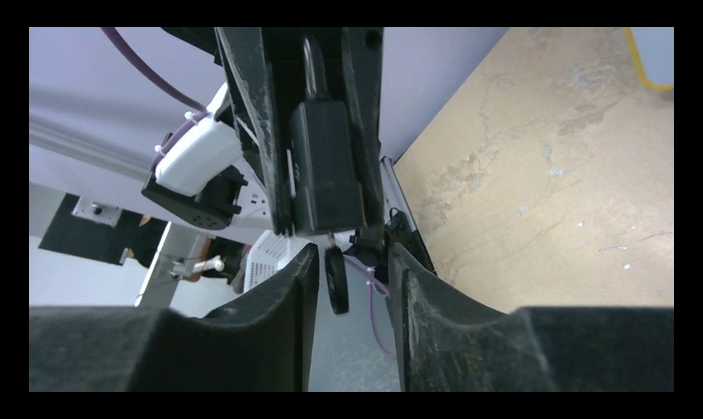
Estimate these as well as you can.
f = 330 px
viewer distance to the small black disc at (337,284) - 12.7 cm
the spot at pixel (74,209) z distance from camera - 104.4 cm
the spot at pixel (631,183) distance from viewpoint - 37.9 cm
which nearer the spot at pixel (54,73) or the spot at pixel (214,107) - the spot at pixel (214,107)
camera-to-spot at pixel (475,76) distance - 67.0 cm
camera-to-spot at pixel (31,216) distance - 249.3 cm
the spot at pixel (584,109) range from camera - 45.4 cm
